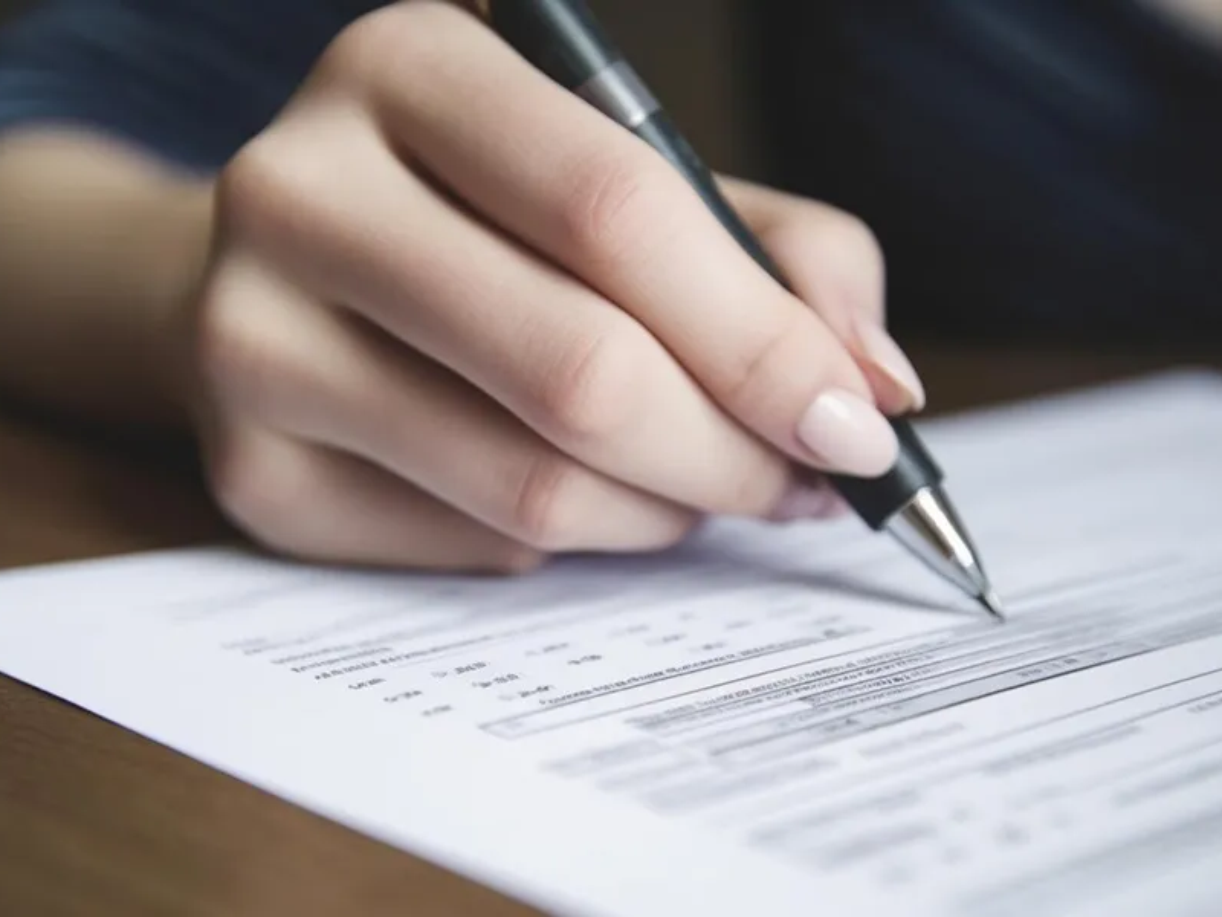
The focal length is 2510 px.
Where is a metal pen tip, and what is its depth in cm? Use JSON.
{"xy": [944, 544], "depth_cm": 31.5}
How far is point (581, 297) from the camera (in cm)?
31.0
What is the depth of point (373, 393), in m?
0.325
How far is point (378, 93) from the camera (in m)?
0.325
